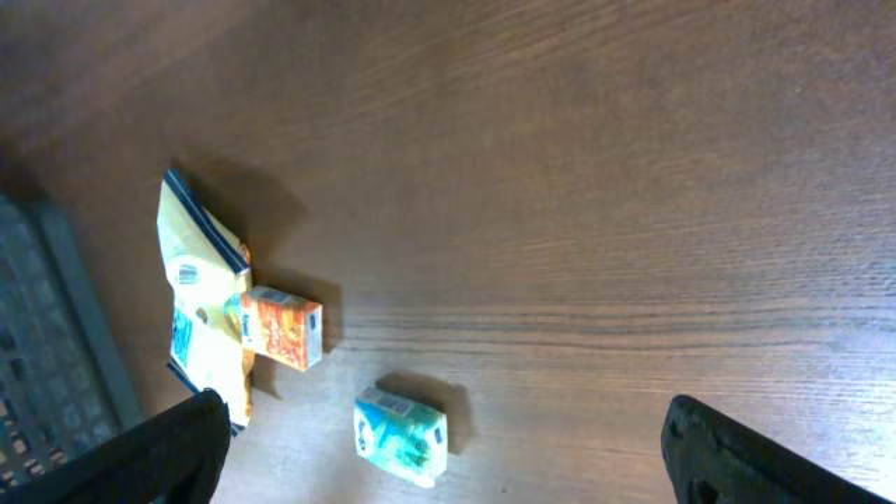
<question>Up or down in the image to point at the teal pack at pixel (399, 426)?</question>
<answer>down</answer>
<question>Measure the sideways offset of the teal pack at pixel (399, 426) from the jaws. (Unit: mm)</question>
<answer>left by 34</answer>
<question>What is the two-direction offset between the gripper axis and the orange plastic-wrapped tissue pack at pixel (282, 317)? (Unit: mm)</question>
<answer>left by 133 / down by 131</answer>
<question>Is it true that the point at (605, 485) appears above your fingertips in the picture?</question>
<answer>no</answer>
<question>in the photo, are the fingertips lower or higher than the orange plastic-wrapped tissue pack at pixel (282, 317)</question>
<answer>lower</answer>
